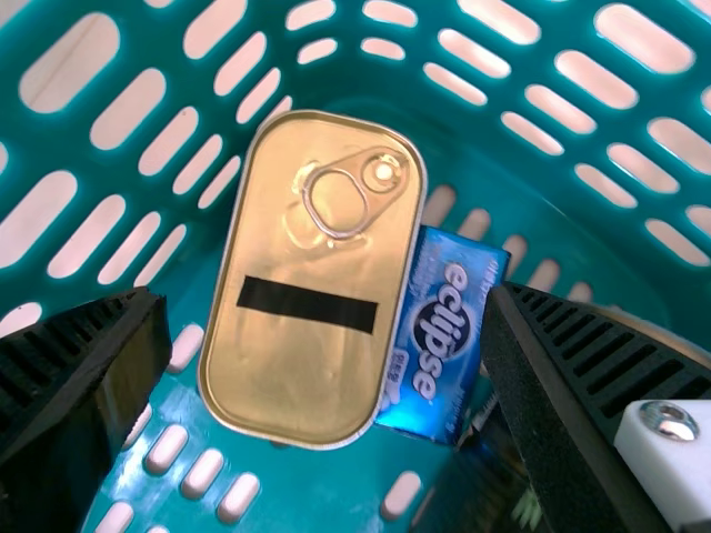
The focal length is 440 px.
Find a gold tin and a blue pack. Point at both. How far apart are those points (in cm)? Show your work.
Gold tin: pixel (314, 269), depth ≈ 13.5 cm
Blue pack: pixel (433, 371), depth ≈ 15.9 cm
Gap across the image ≈ 5.6 cm
Depth gap = 15.9 - 13.5 = 2.4 cm
Straight-line distance = sqrt(gap across the image^2 + depth gap^2) = sqrt(5.6^2 + 2.4^2) = 6.1 cm
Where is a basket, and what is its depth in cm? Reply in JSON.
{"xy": [557, 119], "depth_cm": 14.7}
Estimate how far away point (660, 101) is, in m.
0.119
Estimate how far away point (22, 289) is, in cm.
10.2
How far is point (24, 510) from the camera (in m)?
0.062
